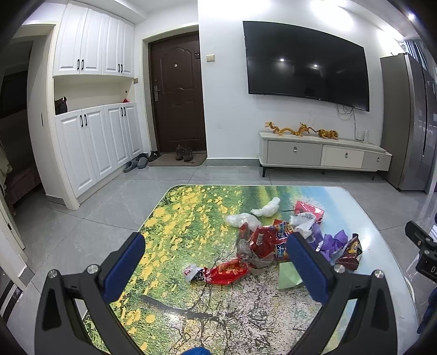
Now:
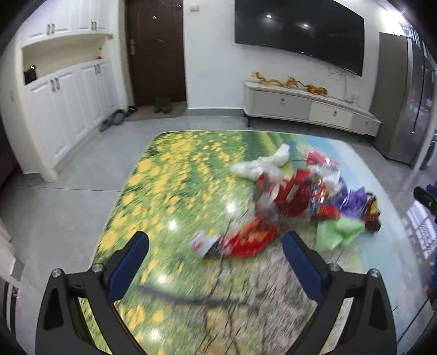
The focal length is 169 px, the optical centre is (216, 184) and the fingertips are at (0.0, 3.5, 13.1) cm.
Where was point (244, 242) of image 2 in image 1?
[221, 273]
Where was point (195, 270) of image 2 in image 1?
[184, 291]
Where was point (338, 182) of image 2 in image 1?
[309, 229]
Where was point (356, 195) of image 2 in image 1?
[333, 239]
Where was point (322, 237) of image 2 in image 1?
[285, 274]
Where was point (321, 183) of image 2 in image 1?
[291, 230]
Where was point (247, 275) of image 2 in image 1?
[222, 299]
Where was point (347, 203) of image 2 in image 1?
[322, 247]
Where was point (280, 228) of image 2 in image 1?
[251, 267]
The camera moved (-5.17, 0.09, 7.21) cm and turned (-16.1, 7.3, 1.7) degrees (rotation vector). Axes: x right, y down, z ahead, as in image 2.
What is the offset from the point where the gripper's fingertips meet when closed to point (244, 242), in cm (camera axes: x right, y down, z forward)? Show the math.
In image 1: (221, 273)
Lens distortion: large, but it has little effect on this depth
With the camera's turn undone = (221, 273) rotated by (16.1, -7.3, -1.7) degrees = (202, 219)
Disparity in x = 202 − 244 = -42 px
Pixels from centre = 202 − 216 = -14 px
Depth = (focal length × move right − pixels from centre × move ahead) ÷ disparity = (169 × (-5.17) − (-14) × 7.21) ÷ (-42) = (-873.73 − (-100.94)) ÷ (-42) = -772.79 ÷ (-42) = 18.4 cm
Right of the camera ≈ 3.2 cm
Down from the camera ≈ 6.7 cm
From the fingertips = (right, down, depth) − fingertips = (3.2, 6.7, 18.4) − (0.0, 3.5, 13.1) = (3.2, 3.2, 5.3) cm
Between the fingers? no
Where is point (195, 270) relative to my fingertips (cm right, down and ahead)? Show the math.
In image 1: (184, 291)
Lens distortion: too large to triangulate
Depth by eye ≈ 17.5 cm
Right of the camera ≈ -2.4 cm
Down from the camera ≈ 9.9 cm
From the fingertips = (right, down, depth) − fingertips = (-2.4, 9.9, 17.5) − (0.0, 3.5, 13.1) = (-2.4, 6.4, 4.4) cm
Between the fingers? no
